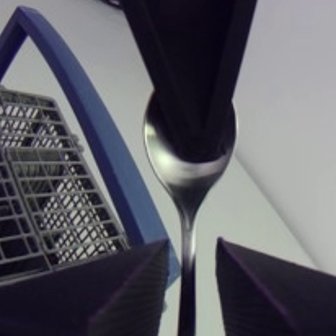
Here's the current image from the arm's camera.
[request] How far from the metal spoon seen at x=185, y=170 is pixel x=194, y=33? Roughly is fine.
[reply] 4 centimeters.
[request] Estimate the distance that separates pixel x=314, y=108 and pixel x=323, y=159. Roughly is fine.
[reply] 10 centimeters.
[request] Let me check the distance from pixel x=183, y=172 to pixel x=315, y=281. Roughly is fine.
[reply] 6 centimeters.
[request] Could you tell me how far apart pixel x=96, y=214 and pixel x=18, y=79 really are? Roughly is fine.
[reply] 34 centimeters.
